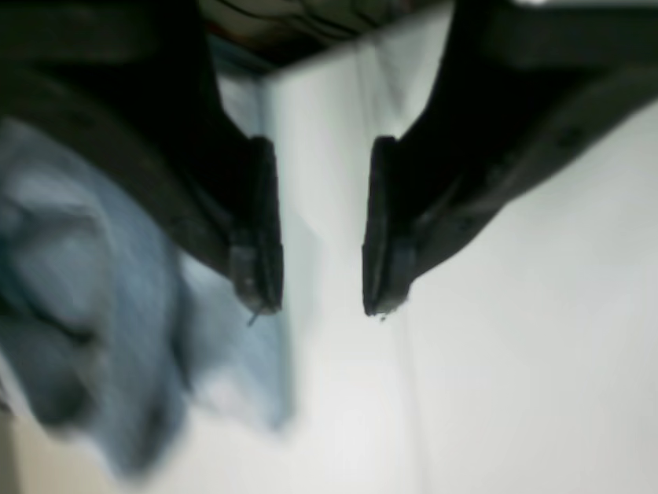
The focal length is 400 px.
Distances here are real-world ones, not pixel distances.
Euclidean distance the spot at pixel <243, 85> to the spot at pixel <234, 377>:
0.16 meters
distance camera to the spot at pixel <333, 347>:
0.20 meters
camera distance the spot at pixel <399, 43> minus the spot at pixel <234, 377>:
-0.05 meters
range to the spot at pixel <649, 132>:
0.13 meters
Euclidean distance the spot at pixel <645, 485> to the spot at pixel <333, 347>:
0.12 meters
